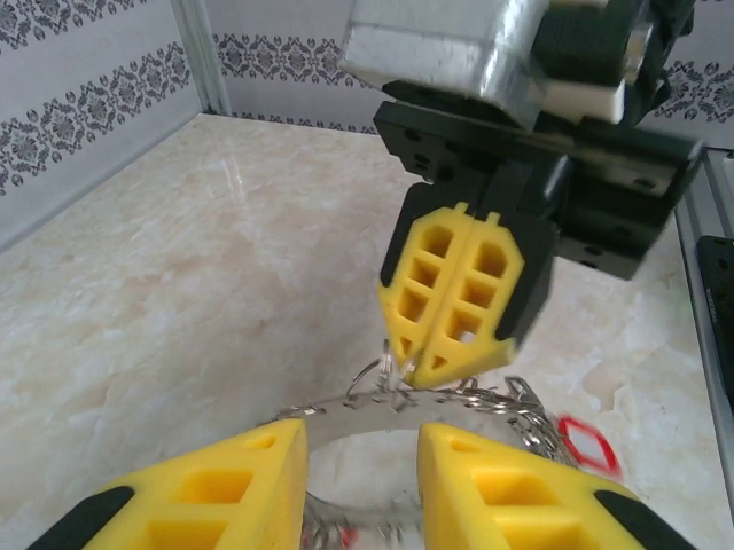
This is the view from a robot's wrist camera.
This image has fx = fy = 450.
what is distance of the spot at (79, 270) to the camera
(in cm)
around 48.1 centimeters
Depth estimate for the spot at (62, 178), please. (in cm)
around 60.1 centimeters
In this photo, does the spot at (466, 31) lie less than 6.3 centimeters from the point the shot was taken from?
no
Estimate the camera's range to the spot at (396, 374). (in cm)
around 15.8 centimeters
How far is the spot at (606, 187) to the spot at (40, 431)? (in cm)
around 40.9 centimeters
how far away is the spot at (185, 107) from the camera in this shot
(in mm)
around 781 millimeters
